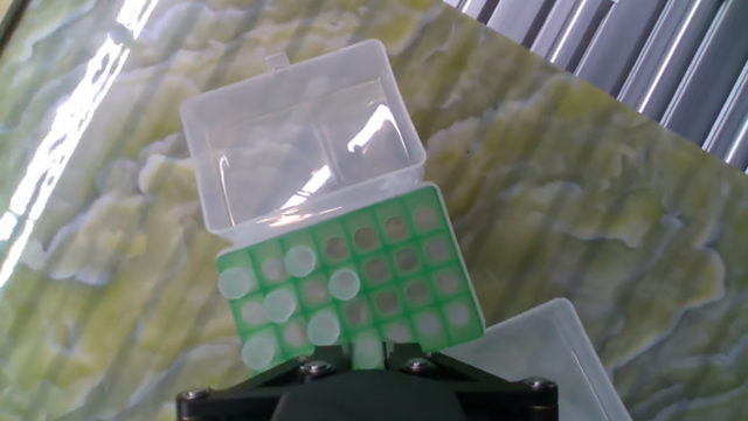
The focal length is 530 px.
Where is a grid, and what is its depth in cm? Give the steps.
Pixel: (403, 302)
Edge pixels: (238, 332), (460, 258)
Size in pixels = √((460 - 238)² + (332 - 258)²) = 234 px
True size ≈ 11.8 cm
Distance from the camera = focal length × true size / size in pixels = 530 × 11.8 / 234 = 26.7 cm
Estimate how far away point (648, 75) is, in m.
0.42
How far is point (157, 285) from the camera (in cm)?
40.2
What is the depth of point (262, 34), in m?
0.41
